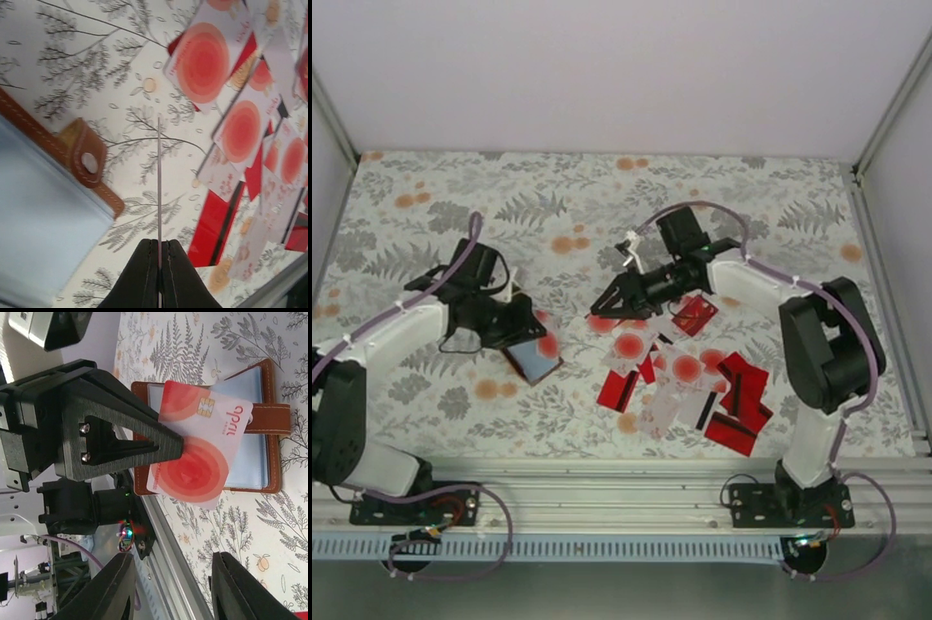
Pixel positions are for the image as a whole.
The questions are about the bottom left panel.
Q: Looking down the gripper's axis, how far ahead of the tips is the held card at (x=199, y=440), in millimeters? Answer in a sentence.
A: In the pointing direction, the distance still to close between the jaws and the held card at (x=199, y=440) is 95 mm.
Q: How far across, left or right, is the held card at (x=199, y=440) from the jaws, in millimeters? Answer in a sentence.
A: With respect to the gripper tips, the lateral displacement of the held card at (x=199, y=440) is 14 mm right.
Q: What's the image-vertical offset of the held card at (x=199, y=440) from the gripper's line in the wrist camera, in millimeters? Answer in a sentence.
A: Measured in the wrist cam image, the held card at (x=199, y=440)'s vertical distance from the end effector's aim line is 12 mm up.
